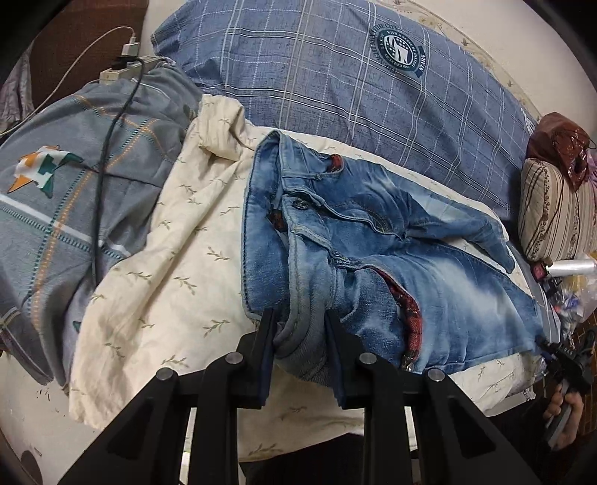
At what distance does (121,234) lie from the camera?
0.178 m

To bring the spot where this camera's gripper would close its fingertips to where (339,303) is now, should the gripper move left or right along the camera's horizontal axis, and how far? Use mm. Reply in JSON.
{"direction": "right", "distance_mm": 26}

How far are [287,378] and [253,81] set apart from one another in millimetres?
505

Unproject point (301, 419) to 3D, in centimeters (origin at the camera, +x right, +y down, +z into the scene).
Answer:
(0.3, 13.1, 15.0)

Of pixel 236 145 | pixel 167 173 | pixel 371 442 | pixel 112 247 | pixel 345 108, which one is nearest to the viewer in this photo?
pixel 371 442

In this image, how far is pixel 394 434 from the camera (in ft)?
0.140

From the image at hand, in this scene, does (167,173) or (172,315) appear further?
(167,173)

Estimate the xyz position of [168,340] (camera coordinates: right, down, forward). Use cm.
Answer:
(-10.8, 7.1, 16.2)

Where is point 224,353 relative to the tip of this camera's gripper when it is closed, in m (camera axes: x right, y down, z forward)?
(-0.060, 0.045, 0.041)

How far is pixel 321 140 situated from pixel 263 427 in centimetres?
47.8

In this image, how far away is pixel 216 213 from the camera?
0.263 metres

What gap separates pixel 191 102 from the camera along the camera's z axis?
0.318m

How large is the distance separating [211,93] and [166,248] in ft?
1.192

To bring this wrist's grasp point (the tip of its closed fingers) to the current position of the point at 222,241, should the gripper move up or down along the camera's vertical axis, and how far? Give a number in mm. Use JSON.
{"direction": "up", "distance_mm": 51}

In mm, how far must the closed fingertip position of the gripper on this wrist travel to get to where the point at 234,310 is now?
88

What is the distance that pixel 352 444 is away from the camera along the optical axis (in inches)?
5.44

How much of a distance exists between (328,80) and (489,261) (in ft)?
1.616

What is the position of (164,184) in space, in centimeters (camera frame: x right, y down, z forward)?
(-16.4, -9.0, 24.0)

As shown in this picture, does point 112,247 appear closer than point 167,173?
Yes

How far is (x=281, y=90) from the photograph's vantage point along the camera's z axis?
379mm

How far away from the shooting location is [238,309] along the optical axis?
19.8 cm

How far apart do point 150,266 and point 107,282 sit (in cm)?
4.5

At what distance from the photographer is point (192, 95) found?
32.7 cm

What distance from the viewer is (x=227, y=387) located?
6.1cm

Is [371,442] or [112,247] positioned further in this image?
[112,247]

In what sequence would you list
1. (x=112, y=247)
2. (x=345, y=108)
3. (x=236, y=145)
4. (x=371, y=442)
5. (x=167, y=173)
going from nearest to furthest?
(x=371, y=442) → (x=112, y=247) → (x=167, y=173) → (x=236, y=145) → (x=345, y=108)

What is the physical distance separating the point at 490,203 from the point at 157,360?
0.833 metres
